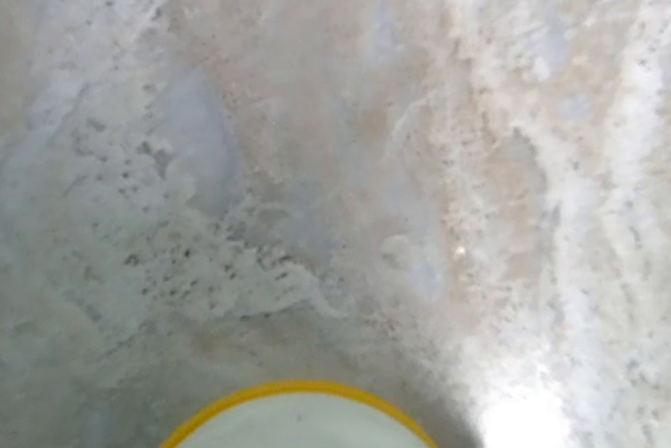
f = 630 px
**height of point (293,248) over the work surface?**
0.000 m

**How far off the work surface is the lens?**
0.100 m

